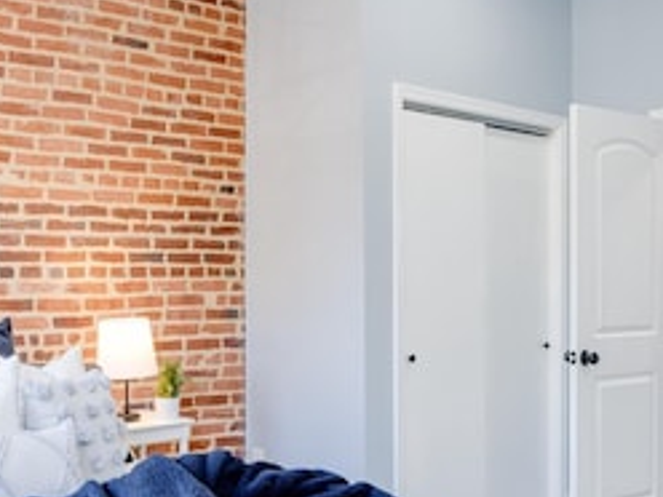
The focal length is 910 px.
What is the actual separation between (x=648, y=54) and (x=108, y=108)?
280cm

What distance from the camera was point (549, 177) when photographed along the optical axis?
518 centimetres

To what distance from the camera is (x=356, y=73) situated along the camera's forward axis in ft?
13.5

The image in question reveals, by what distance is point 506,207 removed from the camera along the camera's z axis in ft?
16.2

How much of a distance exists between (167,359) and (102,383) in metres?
1.21

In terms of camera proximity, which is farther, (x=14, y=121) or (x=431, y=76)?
(x=431, y=76)

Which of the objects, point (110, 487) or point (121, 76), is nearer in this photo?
point (110, 487)

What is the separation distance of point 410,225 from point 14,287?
1812 mm

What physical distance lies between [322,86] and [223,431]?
5.68 ft

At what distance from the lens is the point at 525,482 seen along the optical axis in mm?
5080

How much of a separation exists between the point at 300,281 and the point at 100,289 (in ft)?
3.11

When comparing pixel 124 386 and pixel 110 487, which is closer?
pixel 110 487

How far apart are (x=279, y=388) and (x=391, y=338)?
2.06 feet

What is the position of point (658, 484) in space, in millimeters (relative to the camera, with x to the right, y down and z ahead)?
(1651, 1224, 4942)

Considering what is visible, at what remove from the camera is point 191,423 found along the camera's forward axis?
13.4 ft

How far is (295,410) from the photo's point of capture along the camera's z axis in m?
4.31

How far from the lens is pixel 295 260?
4.35 meters

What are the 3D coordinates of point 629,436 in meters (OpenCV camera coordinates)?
(1.45, 0.94, 4.76)

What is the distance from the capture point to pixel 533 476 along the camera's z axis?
5136mm

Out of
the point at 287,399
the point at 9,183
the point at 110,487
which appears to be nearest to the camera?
the point at 110,487

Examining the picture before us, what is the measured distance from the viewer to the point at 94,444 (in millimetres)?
2896

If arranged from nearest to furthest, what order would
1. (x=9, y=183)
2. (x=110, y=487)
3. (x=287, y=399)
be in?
1. (x=110, y=487)
2. (x=9, y=183)
3. (x=287, y=399)

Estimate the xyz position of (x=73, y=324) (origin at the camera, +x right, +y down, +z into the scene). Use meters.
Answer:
(-1.15, 0.34, 3.89)
